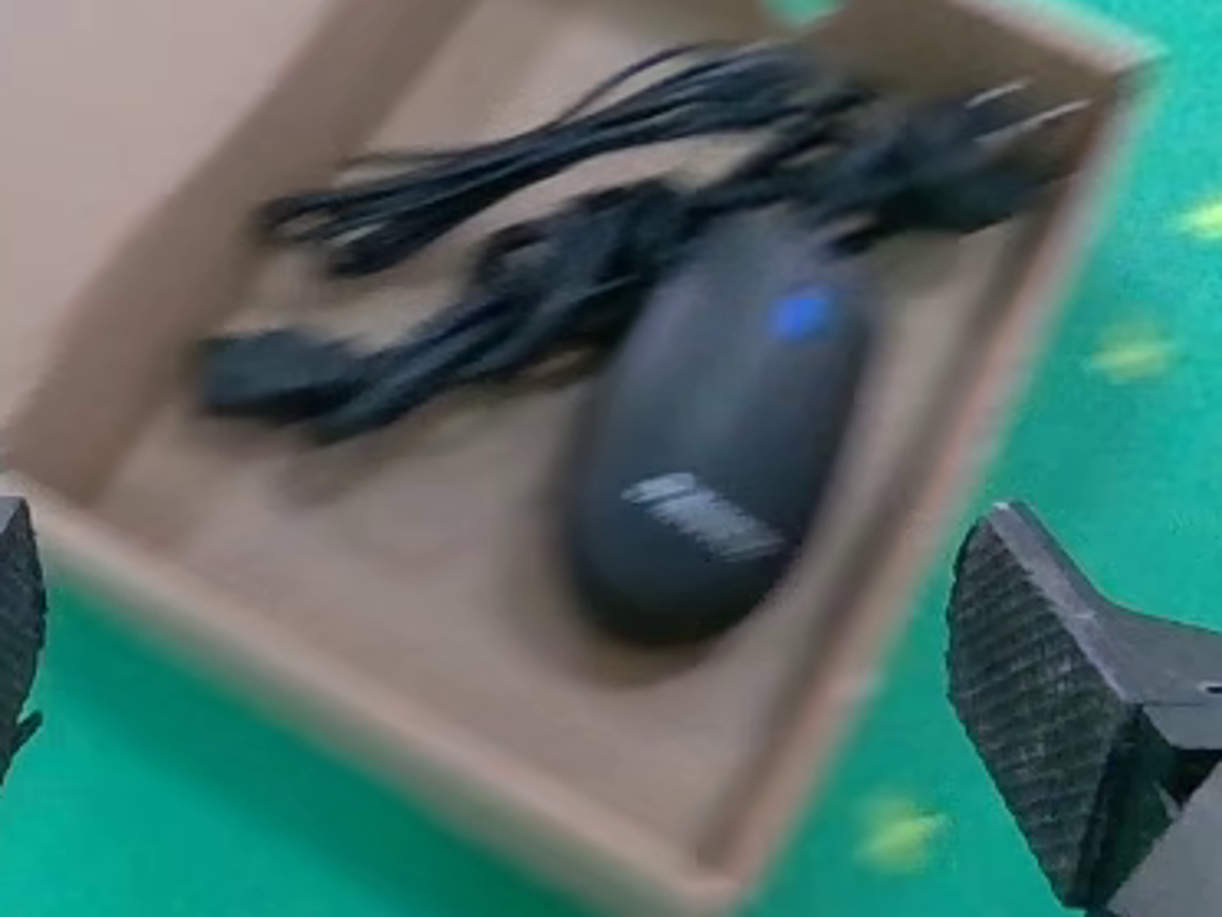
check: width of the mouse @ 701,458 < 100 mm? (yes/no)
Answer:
yes
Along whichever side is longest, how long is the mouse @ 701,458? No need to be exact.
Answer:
~99 mm
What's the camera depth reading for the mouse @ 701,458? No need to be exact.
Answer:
~307 mm
